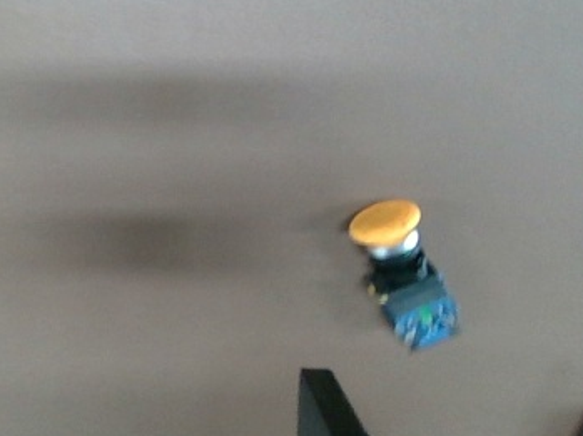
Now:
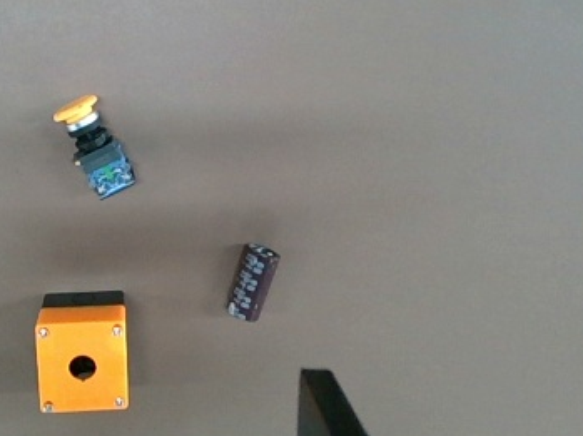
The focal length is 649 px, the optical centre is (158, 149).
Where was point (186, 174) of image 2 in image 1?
[517, 311]
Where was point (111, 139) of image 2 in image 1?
[431, 269]
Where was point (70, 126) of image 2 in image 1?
[377, 250]
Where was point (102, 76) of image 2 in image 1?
[416, 171]
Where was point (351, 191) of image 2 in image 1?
out of view
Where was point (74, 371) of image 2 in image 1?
out of view
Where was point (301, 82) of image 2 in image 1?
out of view
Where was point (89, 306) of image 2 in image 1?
out of view
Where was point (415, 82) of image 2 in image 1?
out of view
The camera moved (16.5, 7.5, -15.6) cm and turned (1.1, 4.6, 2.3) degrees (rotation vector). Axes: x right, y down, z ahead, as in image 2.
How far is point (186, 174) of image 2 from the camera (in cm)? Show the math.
In image 1: (517, 311)
Lens distortion: small
With the camera's turn undone = (517, 311) rotated by (-1.1, -4.6, -2.3) degrees = (459, 304)
Disparity in x = 459 - 186 = 273 px
Pixels from centre = 459 - 158 = 301 px
Depth = (focal length * move right - pixels from centre * move ahead) / disparity = (649 * 16.5 - 301 * (-15.6)) / 273 = (10708.5 - (-4695.6)) / 273 = 15404.1 / 273 = 56.4 cm
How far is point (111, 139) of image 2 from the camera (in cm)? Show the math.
In image 1: (431, 269)
Lens distortion: small
With the camera's turn undone = (431, 269) rotated by (-1.1, -4.6, -2.3) degrees = (377, 268)
Disparity in x = 377 - 111 = 266 px
Pixels from centre = 377 - 158 = 219 px
Depth = (focal length * move right - pixels from centre * move ahead) / disparity = (649 * 16.5 - 219 * (-15.6)) / 266 = (10708.5 - (-3416.4)) / 266 = 14124.9 / 266 = 53.1 cm
